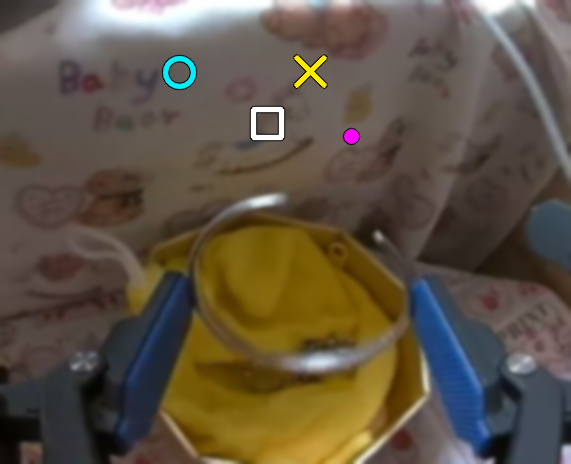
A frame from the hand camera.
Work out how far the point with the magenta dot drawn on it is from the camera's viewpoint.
~17.6 cm
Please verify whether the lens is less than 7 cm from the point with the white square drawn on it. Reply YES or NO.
NO
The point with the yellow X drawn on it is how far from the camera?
~13.6 cm
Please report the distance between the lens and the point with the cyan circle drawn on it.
~11.6 cm
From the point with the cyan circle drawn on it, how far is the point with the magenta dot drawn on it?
~8.6 cm
